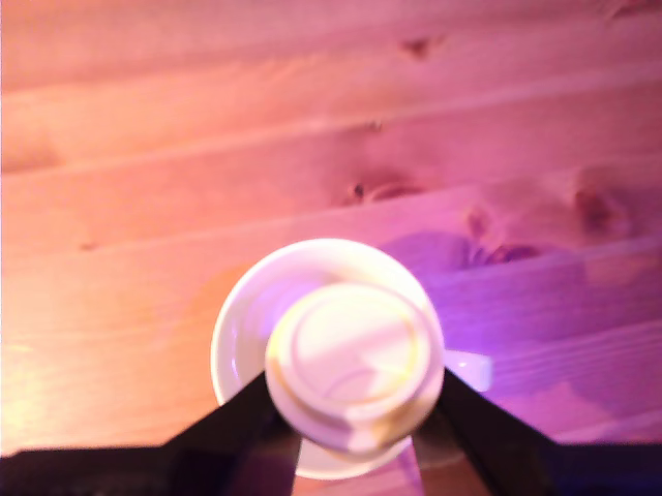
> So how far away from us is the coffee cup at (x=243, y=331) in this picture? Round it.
16 centimeters
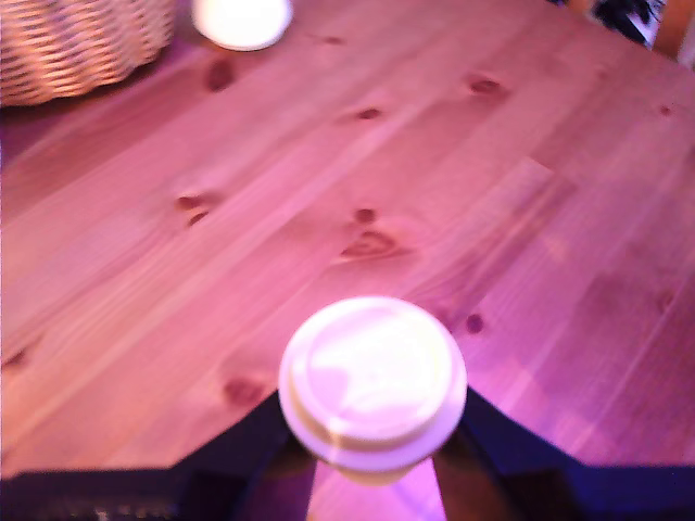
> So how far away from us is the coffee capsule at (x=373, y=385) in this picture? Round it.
8 centimeters
